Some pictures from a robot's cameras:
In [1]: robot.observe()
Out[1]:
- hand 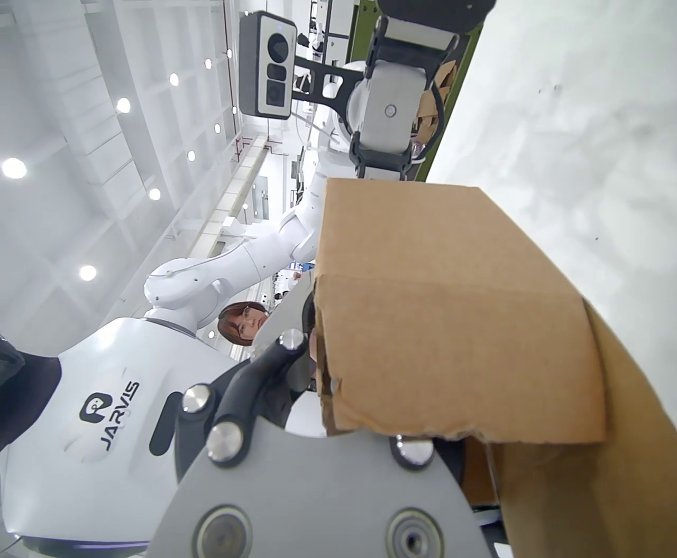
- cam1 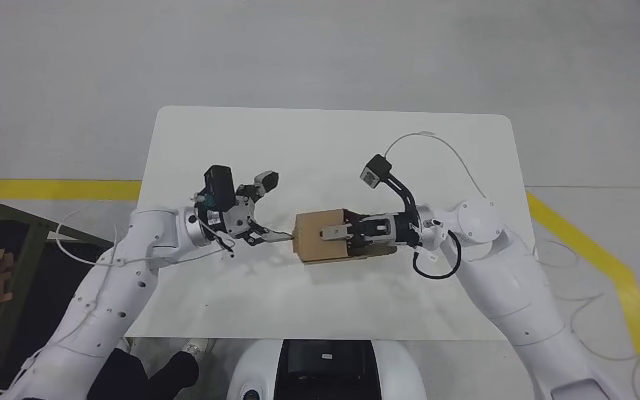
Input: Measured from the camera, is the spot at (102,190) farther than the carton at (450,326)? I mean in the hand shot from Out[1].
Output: yep
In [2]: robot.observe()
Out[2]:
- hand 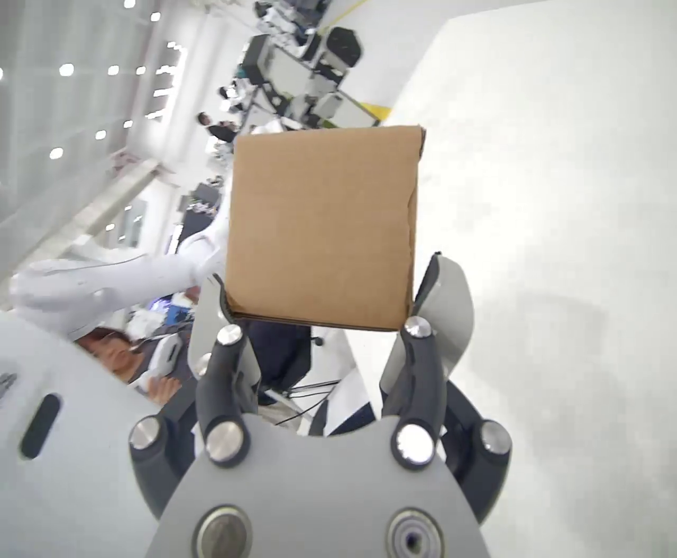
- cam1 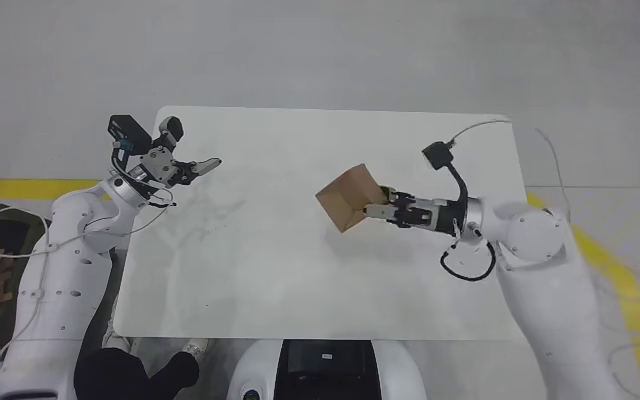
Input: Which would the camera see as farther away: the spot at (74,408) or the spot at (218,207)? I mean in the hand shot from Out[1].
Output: spot at (218,207)
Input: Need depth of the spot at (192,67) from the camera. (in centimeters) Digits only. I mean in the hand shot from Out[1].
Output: 515
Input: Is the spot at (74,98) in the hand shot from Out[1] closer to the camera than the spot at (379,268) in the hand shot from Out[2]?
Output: nope
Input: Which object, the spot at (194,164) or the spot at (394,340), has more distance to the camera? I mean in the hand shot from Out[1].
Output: spot at (194,164)
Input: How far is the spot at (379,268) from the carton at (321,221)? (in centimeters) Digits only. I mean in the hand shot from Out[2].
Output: 3
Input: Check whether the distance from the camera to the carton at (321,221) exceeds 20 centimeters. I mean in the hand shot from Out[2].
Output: nope
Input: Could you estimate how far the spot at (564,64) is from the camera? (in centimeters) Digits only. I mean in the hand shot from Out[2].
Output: 26
